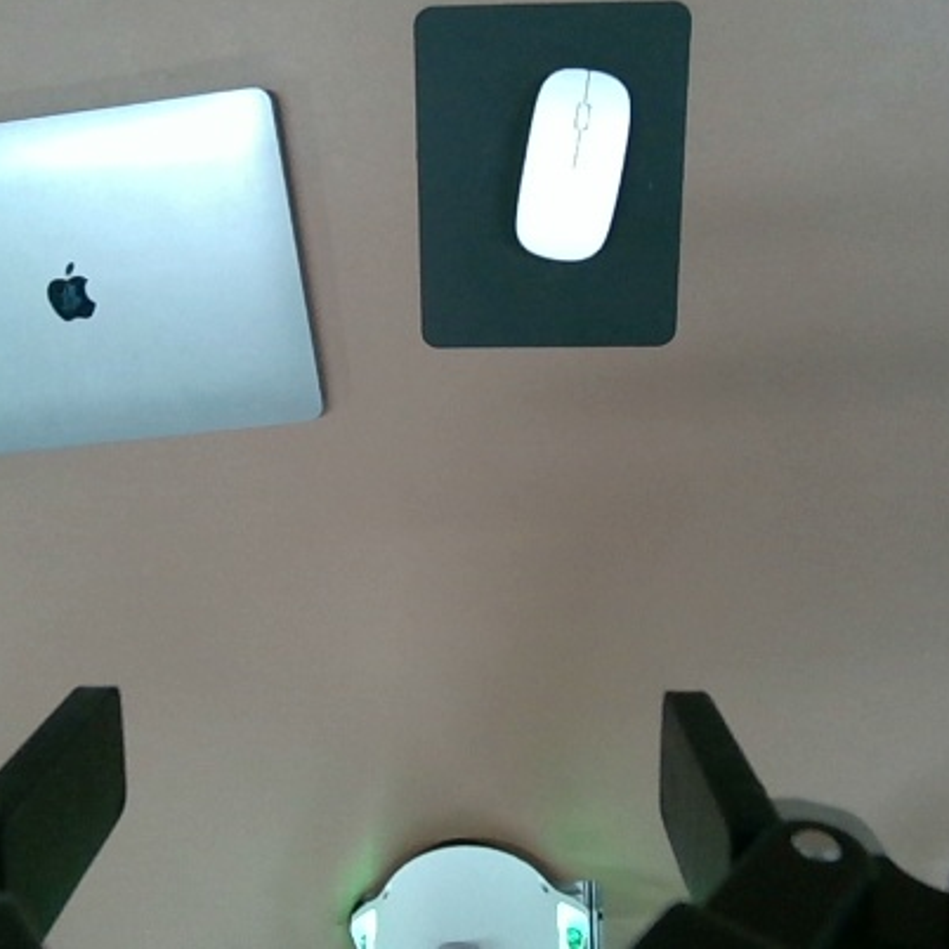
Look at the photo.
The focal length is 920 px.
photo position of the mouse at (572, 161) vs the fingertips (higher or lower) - Higher.
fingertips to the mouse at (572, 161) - 0.433 meters.
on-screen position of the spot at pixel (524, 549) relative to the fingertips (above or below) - Above.
